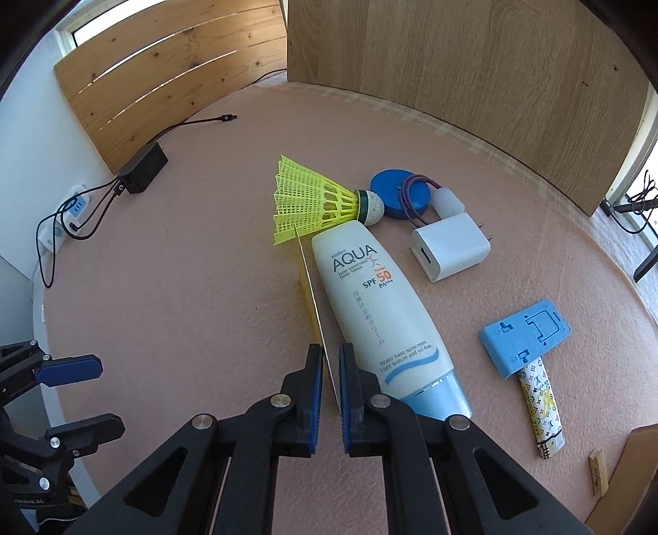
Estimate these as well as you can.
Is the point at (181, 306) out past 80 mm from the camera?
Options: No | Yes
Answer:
Yes
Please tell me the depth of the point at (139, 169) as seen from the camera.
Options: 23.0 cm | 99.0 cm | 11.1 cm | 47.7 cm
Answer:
23.0 cm
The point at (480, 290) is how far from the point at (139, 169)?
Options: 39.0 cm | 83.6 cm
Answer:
39.0 cm
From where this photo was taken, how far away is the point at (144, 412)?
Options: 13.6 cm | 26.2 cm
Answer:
13.6 cm
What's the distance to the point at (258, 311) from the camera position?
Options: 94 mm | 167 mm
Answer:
167 mm
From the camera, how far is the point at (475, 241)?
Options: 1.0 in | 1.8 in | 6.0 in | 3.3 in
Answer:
6.0 in
